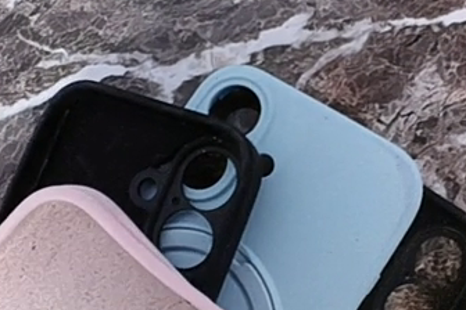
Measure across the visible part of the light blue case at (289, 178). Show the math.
Actual size ≈ 6.0 cm
Edges: (219, 296), (331, 109)
Apparent size = √((331 - 219)² + (296 - 109)²) = 218 px
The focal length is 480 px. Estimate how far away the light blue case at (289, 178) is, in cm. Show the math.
Distance from the camera = focal length · actual size / apparent size = 480 · 6.0 / 218 = 13.2 cm
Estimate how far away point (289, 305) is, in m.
0.12
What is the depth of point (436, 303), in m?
0.14
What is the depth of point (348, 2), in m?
0.16
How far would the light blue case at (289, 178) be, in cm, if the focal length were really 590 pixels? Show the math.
Distance from the camera = focal length · actual size / apparent size = 590 · 6.0 / 218 = 16.2 cm
